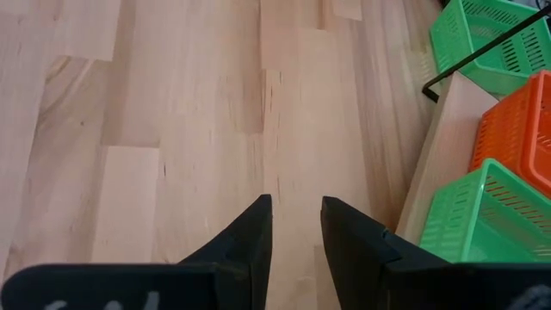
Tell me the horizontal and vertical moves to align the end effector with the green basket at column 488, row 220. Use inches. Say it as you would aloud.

right seven inches, down three inches

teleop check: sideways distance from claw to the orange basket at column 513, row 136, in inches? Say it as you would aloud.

right eight inches

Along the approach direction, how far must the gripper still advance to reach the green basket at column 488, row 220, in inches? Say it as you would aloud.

five inches

